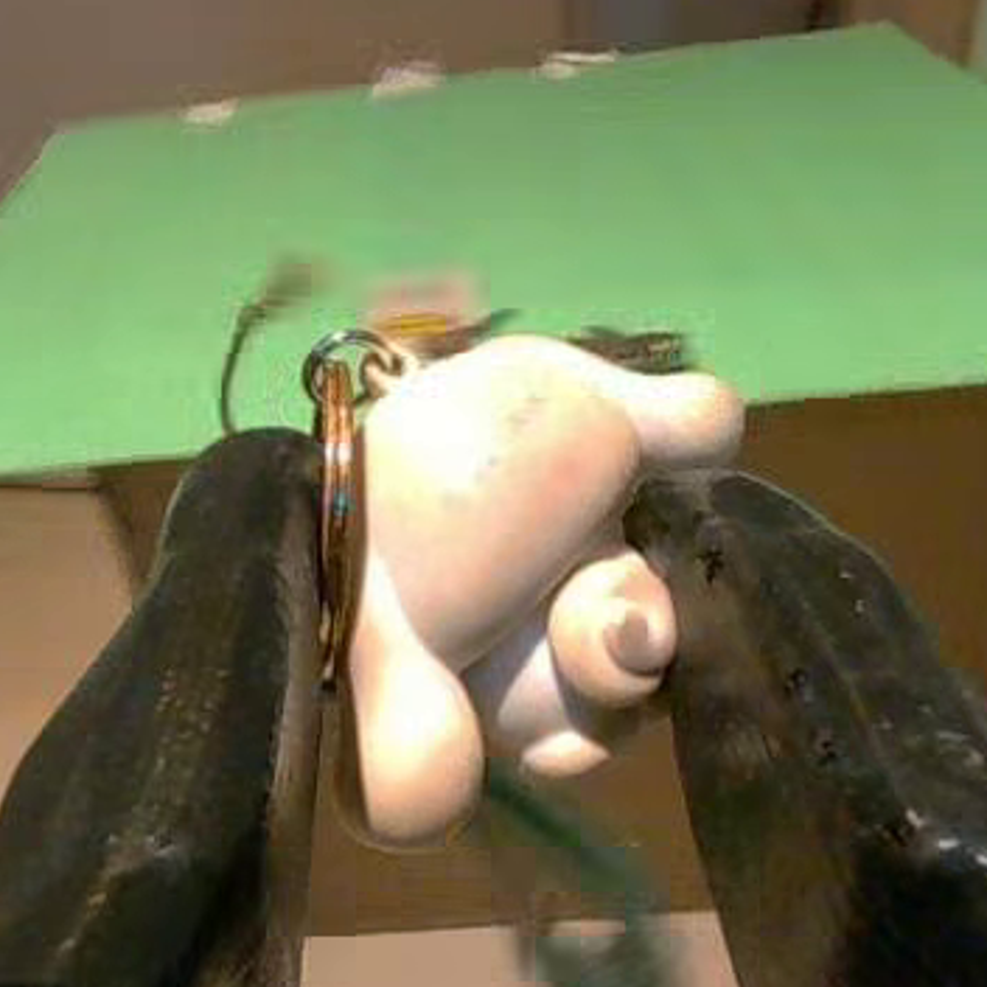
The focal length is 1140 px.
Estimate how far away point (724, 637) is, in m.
0.08
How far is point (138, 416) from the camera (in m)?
0.47
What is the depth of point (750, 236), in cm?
55.4
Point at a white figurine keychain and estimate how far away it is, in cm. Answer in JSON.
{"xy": [514, 461], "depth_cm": 9.2}
